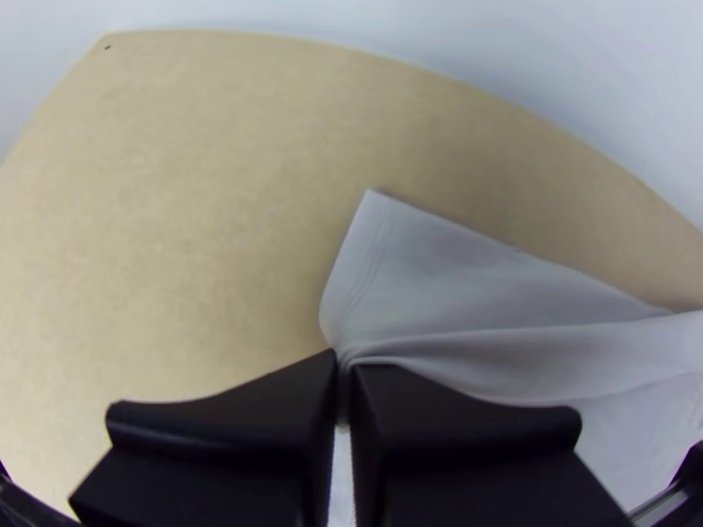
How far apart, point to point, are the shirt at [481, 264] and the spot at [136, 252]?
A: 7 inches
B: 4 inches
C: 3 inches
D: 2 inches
A

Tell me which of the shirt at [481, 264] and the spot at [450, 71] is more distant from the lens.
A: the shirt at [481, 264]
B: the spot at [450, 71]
B

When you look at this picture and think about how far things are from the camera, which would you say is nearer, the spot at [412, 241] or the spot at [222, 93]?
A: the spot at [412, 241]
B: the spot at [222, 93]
A

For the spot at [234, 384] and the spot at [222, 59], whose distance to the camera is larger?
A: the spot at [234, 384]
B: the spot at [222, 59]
B

